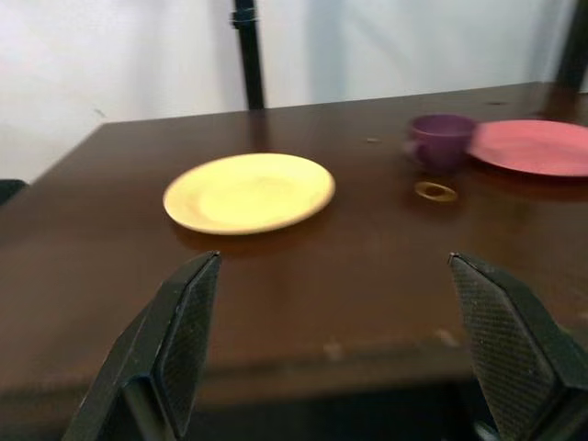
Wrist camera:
<question>Is point (480,315) or point (285,211) the nearer one?</question>
<answer>point (480,315)</answer>
<question>Is point (343,238) or point (328,307) the nearer one?</question>
<answer>point (328,307)</answer>
<question>Is point (200,238) or point (86,370) the nearer one?</question>
<answer>point (86,370)</answer>
<question>Depth estimate for point (57,363), please.</question>
<answer>25 centimetres</answer>
<question>Length of the straight line joining point (343,238) and point (57,363)?</question>
<answer>24 centimetres</answer>
